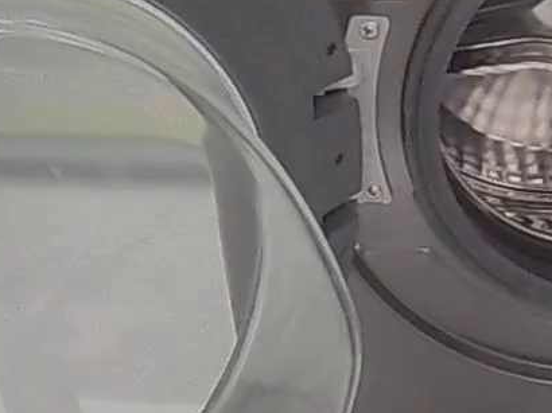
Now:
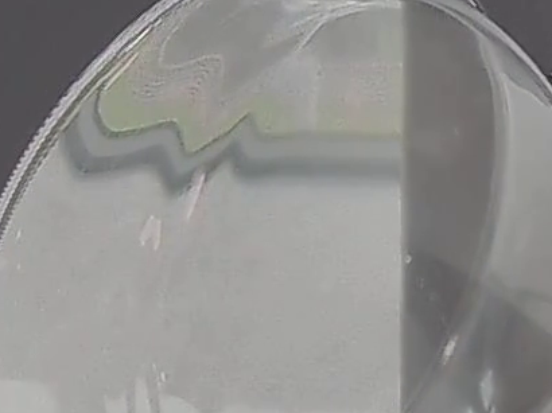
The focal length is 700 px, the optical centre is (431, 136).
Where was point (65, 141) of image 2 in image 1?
out of view
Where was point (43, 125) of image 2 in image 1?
out of view
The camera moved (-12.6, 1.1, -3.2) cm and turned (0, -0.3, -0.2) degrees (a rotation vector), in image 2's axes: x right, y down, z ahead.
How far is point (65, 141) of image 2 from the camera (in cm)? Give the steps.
Match in image 1: out of view, so can't triangulate
Estimated depth ≈ 17.2 cm
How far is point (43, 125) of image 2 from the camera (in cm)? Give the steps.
Match in image 1: out of view, so can't triangulate
Estimated depth ≈ 16.6 cm
